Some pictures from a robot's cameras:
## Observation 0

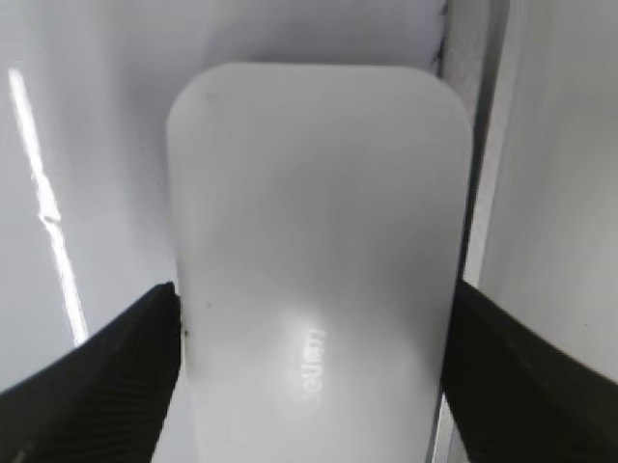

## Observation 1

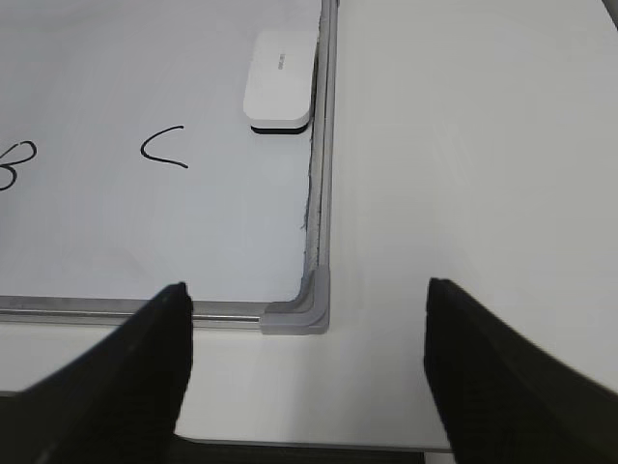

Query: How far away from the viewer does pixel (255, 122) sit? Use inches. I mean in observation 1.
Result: 17.3 inches or so.
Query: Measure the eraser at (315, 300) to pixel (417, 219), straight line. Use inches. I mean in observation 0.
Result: It comes to 1.1 inches.
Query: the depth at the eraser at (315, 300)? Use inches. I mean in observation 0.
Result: 4.1 inches.
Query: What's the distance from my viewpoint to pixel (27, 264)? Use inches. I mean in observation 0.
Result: I'd estimate 6.0 inches.
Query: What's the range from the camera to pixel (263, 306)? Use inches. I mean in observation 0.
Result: Roughly 4.2 inches.
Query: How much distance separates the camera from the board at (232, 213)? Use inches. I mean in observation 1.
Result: Estimated at 15.8 inches.
